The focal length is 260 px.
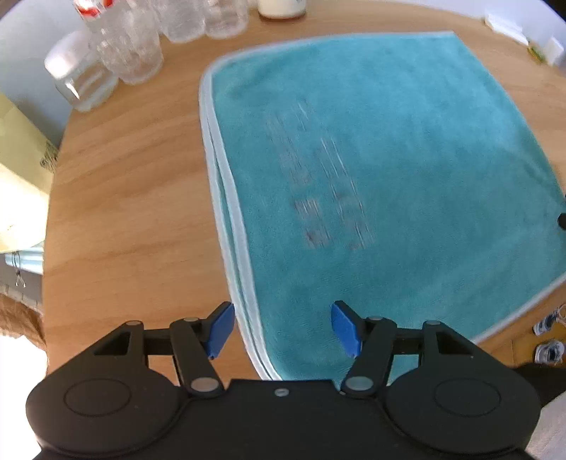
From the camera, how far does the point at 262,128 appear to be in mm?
207

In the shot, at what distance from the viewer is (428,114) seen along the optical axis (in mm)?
201

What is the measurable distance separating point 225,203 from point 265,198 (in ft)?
0.103

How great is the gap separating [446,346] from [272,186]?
153mm

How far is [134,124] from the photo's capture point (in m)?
0.241

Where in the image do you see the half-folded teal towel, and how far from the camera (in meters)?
(371, 170), 0.189 meters

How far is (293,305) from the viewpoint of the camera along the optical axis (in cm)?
16.7

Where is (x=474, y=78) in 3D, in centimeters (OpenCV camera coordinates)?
(23.3, -19.5, 21.2)

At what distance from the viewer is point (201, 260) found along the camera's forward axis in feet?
0.621

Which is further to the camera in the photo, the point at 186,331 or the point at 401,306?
the point at 401,306

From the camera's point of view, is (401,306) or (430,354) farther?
(401,306)

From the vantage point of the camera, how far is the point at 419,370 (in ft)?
0.192

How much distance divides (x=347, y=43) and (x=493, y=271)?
27.6 centimetres

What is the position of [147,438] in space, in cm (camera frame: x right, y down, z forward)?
(-2.7, 4.0, 3.6)

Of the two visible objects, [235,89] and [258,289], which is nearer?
[258,289]

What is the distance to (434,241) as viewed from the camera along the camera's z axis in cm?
16.9

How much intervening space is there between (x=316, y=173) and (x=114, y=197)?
0.188 m

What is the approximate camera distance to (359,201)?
0.183m
